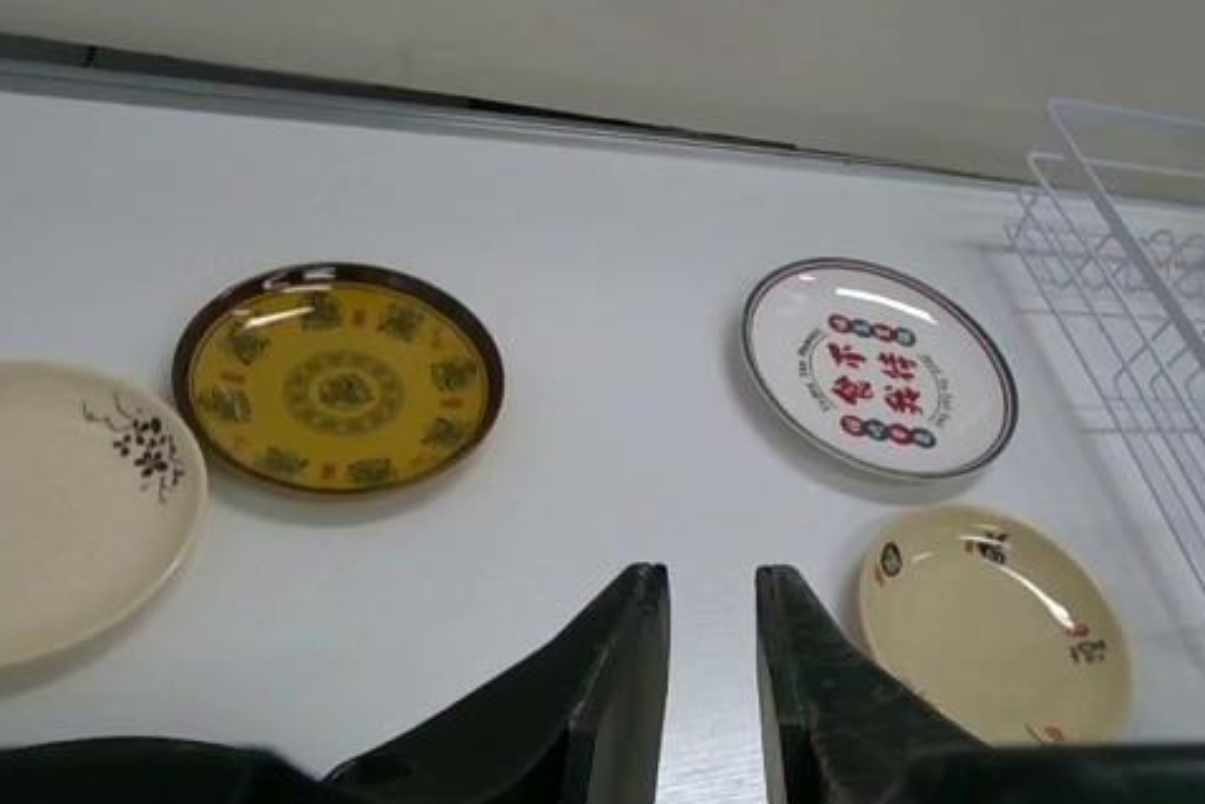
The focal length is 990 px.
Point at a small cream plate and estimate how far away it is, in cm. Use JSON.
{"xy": [991, 623], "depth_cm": 50.6}
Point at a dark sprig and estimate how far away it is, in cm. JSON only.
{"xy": [149, 449], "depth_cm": 41.8}
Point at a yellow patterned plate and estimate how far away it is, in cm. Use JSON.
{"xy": [336, 379], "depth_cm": 47.5}
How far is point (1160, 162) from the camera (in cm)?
86.8
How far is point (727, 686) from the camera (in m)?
0.44
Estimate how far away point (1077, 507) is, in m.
0.58
